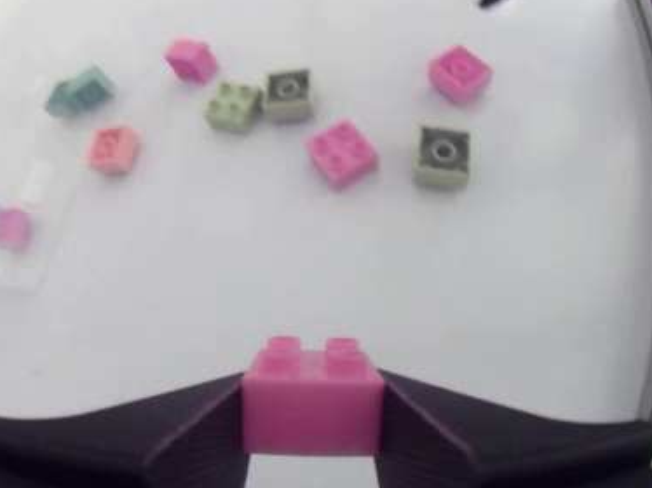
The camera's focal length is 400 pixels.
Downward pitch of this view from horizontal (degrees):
70
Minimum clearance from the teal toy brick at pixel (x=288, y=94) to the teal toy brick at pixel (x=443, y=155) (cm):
7.0
